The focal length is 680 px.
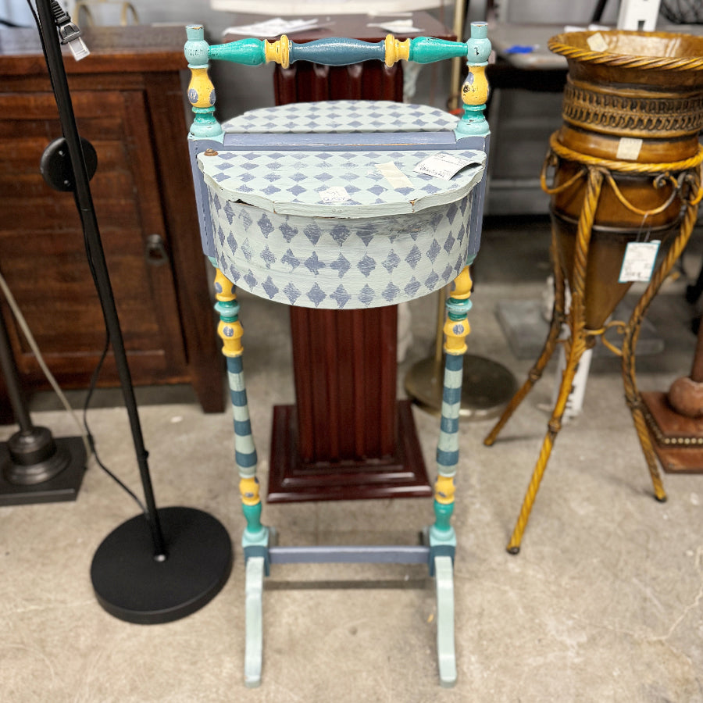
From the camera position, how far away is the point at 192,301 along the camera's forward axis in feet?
6.60

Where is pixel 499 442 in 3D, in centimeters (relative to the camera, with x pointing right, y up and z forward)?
(45, -28, 207)

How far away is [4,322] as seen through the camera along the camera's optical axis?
1835mm

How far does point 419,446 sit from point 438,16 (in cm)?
203

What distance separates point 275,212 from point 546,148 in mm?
2741

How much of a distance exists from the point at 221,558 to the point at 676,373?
1697 mm

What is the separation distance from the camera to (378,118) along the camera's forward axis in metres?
1.26

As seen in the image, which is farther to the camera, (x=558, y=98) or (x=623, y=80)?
(x=558, y=98)

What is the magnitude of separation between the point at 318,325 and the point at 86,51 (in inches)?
30.4

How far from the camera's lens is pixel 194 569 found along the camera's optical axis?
1622 mm

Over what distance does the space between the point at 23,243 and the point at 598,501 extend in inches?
68.9

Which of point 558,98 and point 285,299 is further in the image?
point 558,98

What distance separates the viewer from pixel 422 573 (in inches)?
65.4

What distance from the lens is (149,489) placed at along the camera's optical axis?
153 centimetres

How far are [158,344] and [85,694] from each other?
39.2 inches

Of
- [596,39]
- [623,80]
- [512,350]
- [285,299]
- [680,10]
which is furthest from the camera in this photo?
[680,10]

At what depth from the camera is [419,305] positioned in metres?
2.90

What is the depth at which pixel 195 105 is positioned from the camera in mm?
1091

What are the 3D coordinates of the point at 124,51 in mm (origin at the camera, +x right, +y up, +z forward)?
(-559, 740, 1669)

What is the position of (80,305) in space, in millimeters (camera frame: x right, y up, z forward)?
(-800, 135, 1997)

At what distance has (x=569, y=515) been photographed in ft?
5.95

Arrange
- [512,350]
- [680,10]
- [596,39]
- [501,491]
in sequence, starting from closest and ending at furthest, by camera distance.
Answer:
[596,39] < [501,491] < [512,350] < [680,10]

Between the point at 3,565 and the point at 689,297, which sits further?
the point at 689,297
